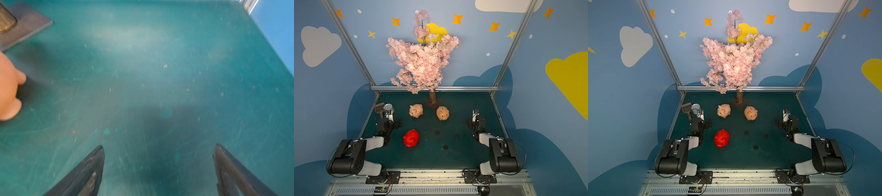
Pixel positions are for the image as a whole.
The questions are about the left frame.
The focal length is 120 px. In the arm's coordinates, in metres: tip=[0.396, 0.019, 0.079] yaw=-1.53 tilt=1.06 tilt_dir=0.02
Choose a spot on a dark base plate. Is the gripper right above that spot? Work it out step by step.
Dark base plate: at (21, 26)
Where the gripper would land: (154, 161)
Offset right in the image ≈ -0.298 m
Offset up in the image ≈ 0.235 m
Image right, in the arm's axes = (cos(yaw), sin(yaw)) = (cos(-1.53), sin(-1.53)) = (0.041, -0.999)
Image up, in the arm's axes = (-sin(yaw), cos(yaw)) = (0.999, 0.041)
Move = offset right × image right + offset up × image up = -0.298 × (0.041, -0.999) + 0.235 × (0.999, 0.041) = (0.223, 0.307) m
Goal = tip + move = (0.396, 0.019) + (0.223, 0.307) = (0.619, 0.326) m
Distance to move = √(0.223² + 0.307²) = 0.379 m
Lined up (within 0.02 m)? 0.379 ≥ 0.02, so no
